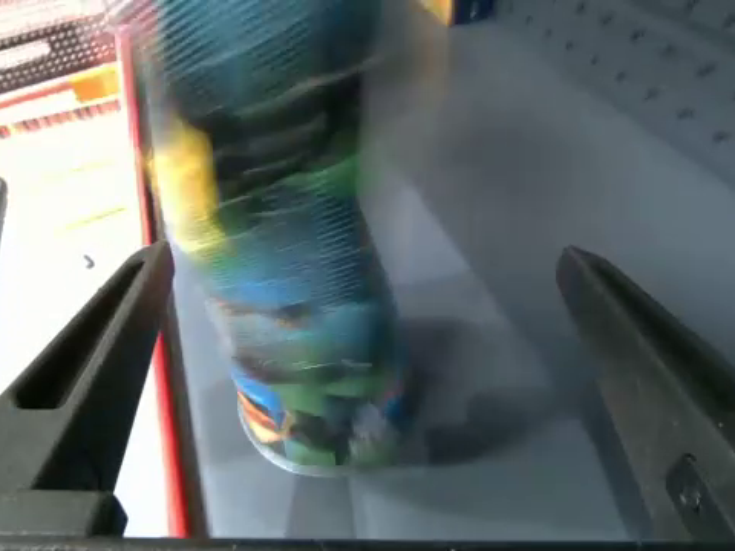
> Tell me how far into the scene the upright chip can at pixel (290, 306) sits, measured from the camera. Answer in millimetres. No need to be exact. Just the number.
112
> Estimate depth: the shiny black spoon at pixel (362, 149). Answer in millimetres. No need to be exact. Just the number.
No shiny black spoon visible
